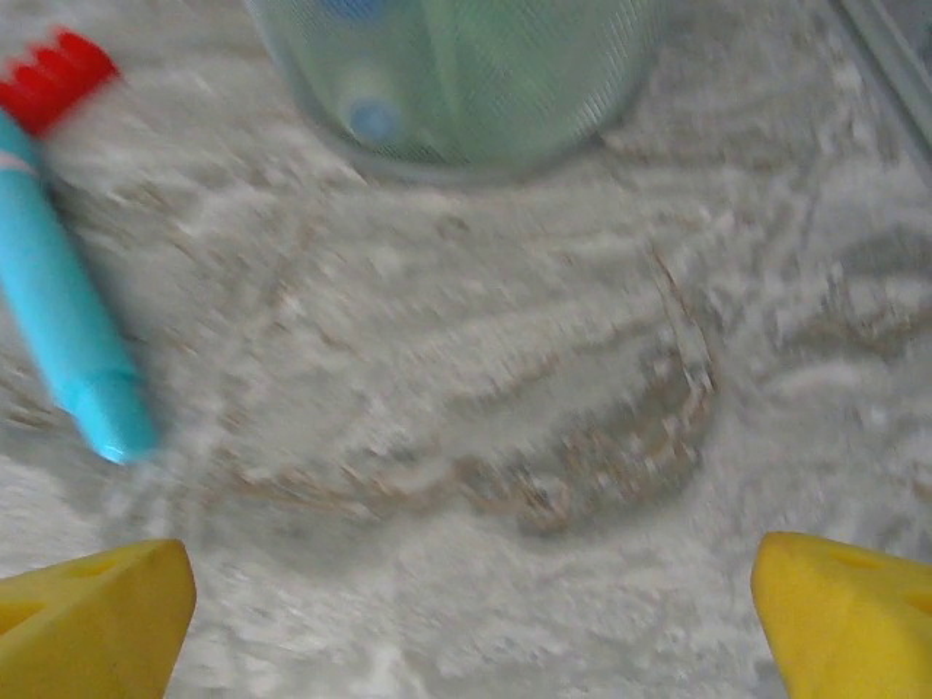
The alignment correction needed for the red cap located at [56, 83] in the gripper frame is 23.4 centimetres to the left and 7.2 centimetres up.
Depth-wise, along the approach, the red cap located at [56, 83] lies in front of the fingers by 28.6 centimetres.
